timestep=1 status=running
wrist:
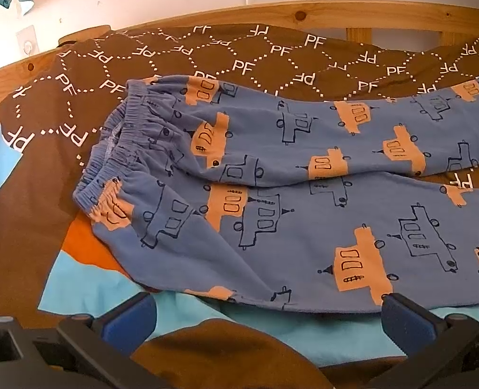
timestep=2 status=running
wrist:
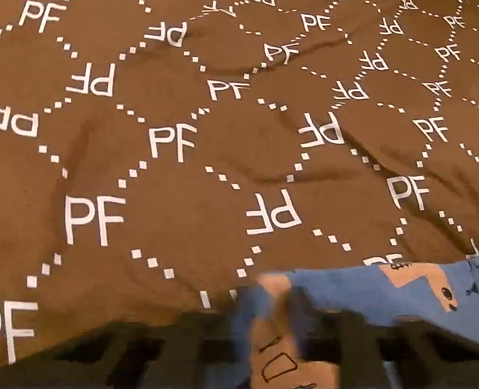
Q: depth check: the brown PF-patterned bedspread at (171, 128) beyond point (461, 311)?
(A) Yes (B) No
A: A
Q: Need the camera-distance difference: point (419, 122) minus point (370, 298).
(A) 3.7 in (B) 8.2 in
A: A
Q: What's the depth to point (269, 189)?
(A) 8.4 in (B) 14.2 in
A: A
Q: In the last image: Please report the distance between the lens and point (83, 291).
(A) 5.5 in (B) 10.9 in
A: A
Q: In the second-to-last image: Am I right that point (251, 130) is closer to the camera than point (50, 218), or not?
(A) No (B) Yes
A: A
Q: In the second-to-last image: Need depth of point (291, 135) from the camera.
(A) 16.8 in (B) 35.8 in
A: A
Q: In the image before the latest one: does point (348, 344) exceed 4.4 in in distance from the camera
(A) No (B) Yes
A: B
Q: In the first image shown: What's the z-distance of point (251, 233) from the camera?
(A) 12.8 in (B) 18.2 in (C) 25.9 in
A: A
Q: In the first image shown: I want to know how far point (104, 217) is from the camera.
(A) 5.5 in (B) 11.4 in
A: B
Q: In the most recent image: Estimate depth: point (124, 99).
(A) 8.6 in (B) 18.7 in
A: A
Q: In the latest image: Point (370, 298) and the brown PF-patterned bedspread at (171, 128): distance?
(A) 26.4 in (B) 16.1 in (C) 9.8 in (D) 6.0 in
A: D
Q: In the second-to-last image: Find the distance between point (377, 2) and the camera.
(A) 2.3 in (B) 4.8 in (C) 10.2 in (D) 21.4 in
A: D
